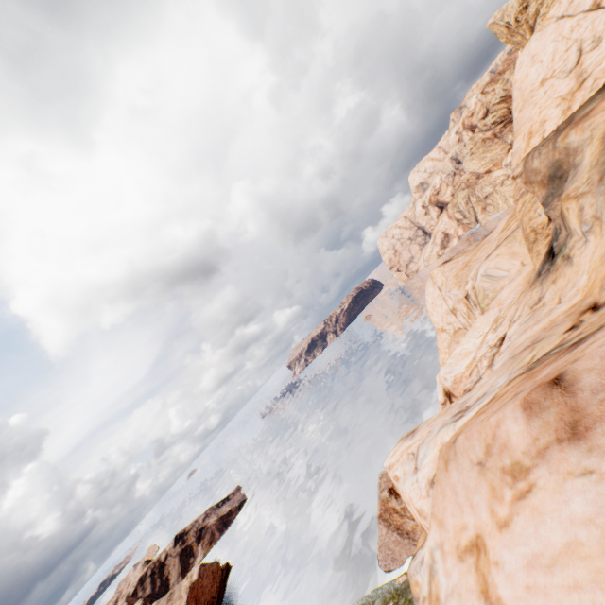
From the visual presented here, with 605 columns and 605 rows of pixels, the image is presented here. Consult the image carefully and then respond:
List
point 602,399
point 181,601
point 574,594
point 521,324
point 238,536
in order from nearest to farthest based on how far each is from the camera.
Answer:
point 574,594 < point 602,399 < point 521,324 < point 181,601 < point 238,536

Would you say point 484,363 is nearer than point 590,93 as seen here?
Yes

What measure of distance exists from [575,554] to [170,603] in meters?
84.4

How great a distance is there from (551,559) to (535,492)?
1.96 ft

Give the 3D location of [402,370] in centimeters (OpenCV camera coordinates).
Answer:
(2464, 1670, 7475)

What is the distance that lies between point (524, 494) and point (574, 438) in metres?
0.81

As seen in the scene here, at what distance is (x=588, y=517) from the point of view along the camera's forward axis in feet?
7.97

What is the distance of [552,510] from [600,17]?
2635 centimetres

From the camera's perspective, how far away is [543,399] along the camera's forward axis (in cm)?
346

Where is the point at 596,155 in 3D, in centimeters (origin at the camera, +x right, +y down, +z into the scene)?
(930, -466, 959)

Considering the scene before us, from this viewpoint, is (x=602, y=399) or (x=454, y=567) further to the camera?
(x=454, y=567)

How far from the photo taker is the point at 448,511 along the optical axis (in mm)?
4133

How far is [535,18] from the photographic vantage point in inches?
2721

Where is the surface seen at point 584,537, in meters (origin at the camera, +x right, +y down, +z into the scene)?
(2.23, 1.85, 2.39)

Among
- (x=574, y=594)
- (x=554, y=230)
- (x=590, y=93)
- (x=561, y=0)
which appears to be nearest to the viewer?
(x=574, y=594)

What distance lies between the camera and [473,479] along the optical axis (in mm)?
3953

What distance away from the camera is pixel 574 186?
10.1 m

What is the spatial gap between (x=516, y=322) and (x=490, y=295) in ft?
18.5

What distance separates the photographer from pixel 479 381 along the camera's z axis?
1488 cm

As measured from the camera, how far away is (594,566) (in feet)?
7.31

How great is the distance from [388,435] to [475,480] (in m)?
58.4

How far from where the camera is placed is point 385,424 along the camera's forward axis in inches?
2376

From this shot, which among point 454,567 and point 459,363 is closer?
point 454,567
